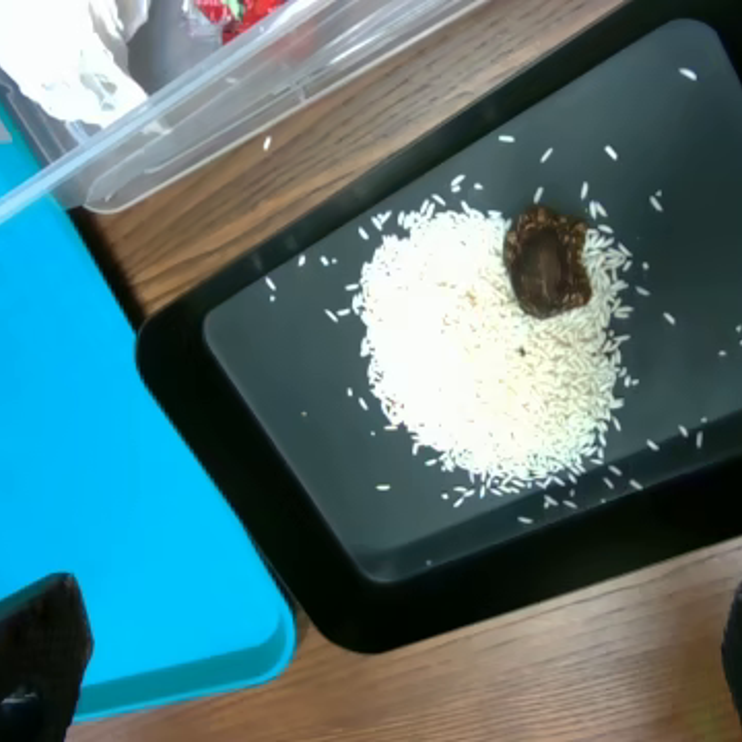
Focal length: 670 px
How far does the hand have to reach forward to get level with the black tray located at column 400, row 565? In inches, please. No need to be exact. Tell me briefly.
Close to 8 inches.
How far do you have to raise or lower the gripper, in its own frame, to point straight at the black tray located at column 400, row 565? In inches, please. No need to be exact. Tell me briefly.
The gripper should go 6 inches down.
